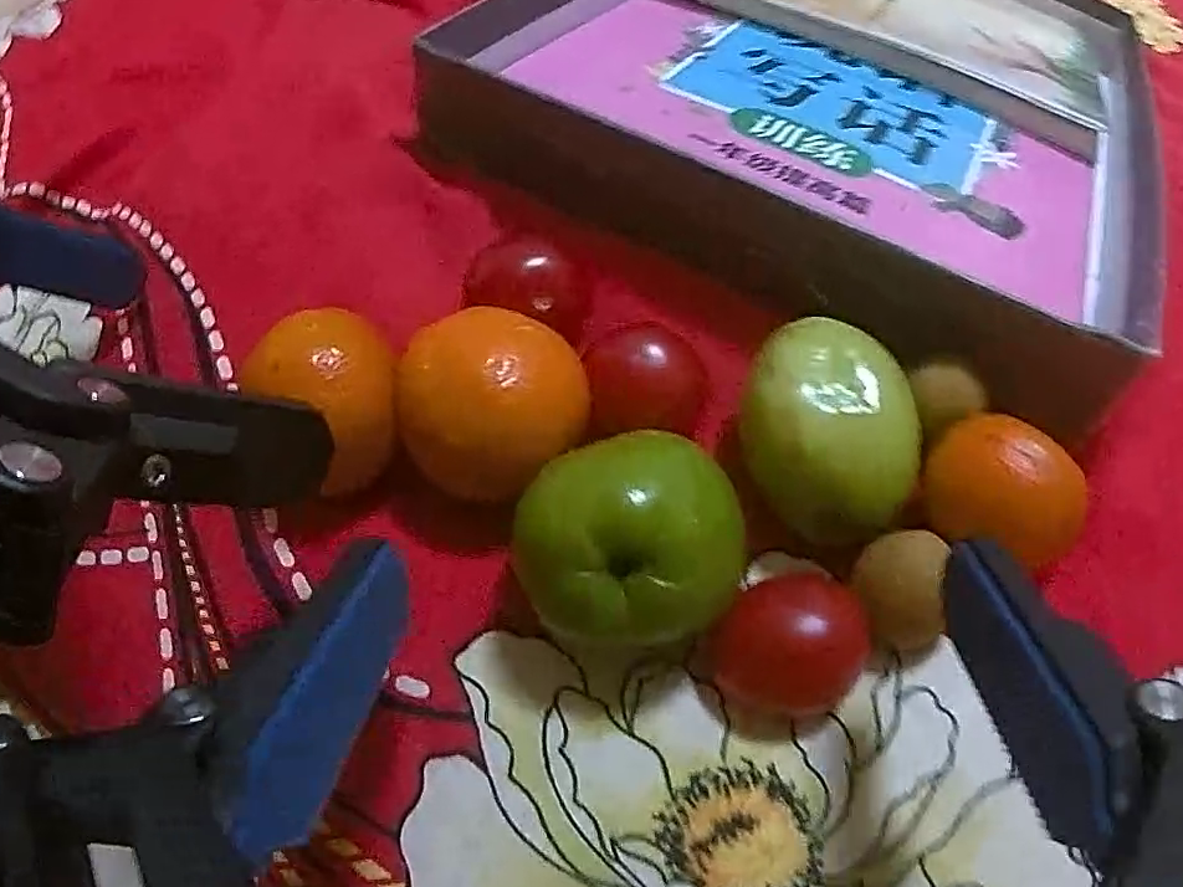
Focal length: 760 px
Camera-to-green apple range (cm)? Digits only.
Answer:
12.0
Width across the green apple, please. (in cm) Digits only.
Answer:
4.0
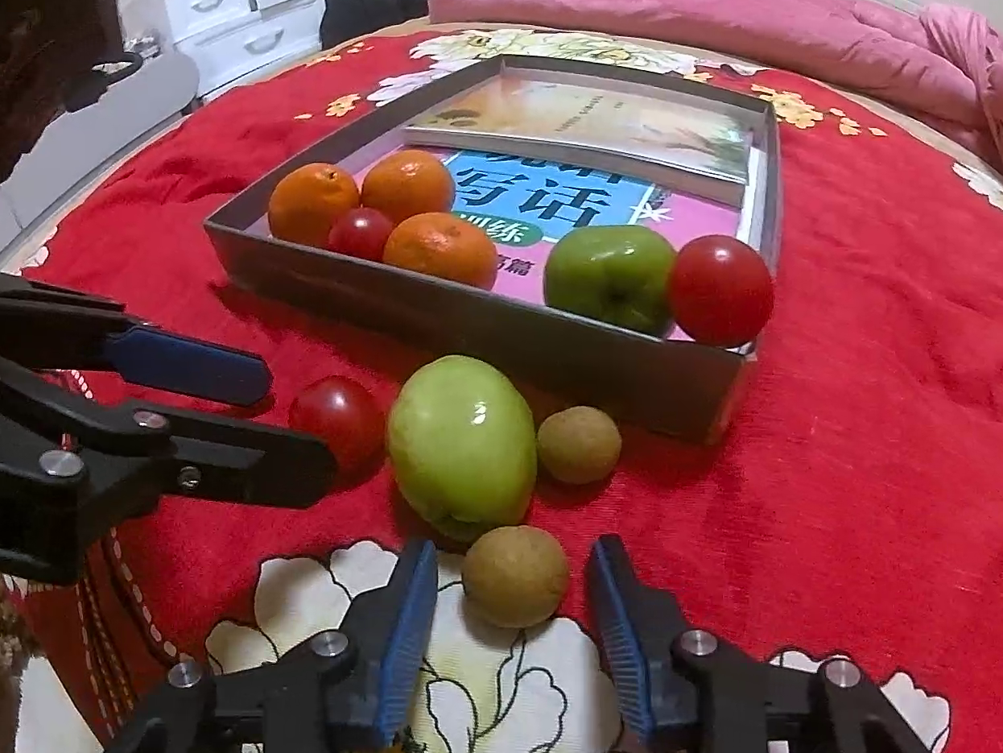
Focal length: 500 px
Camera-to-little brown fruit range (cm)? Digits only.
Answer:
10.7
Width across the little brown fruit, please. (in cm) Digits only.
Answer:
2.5
